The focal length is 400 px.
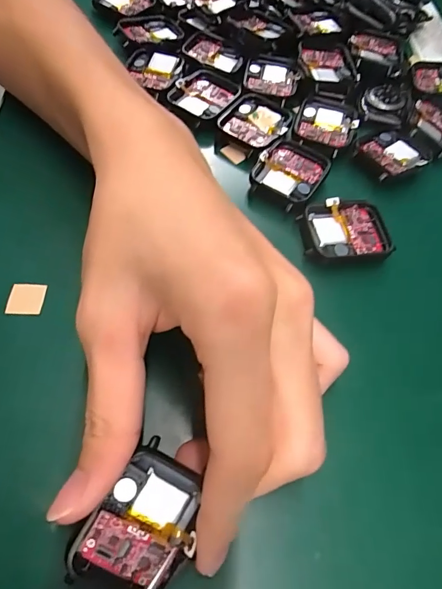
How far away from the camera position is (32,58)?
190 millimetres

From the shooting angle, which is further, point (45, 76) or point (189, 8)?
point (189, 8)

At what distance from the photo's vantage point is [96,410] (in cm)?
13.1

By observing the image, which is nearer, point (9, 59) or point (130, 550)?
point (130, 550)

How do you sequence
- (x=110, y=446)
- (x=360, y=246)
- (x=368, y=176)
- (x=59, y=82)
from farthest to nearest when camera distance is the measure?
(x=368, y=176) → (x=360, y=246) → (x=59, y=82) → (x=110, y=446)

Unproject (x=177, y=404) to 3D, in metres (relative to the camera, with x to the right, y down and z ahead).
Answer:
(-0.020, 0.050, 0.182)

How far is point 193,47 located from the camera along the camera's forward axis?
0.269 m

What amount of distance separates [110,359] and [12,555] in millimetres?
79

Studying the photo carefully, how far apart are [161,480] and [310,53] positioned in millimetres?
273

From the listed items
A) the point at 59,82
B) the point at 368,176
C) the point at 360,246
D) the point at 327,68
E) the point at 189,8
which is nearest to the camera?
the point at 59,82

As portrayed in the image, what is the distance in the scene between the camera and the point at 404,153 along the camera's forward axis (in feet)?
0.790

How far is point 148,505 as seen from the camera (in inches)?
5.40

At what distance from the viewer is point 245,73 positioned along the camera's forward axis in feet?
0.860

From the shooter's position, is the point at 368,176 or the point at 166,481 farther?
the point at 368,176

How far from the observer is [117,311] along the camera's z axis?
0.435 ft

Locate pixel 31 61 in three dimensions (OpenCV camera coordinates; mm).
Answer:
(-94, -116, 192)

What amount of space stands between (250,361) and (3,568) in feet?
0.382

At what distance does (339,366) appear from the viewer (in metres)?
0.164

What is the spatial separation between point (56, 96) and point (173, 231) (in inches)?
4.25

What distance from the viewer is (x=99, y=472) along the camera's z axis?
127mm

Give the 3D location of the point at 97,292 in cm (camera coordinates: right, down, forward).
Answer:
(-4.2, -0.1, 13.5)

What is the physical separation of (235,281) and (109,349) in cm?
5.1

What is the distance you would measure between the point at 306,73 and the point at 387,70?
0.191 feet
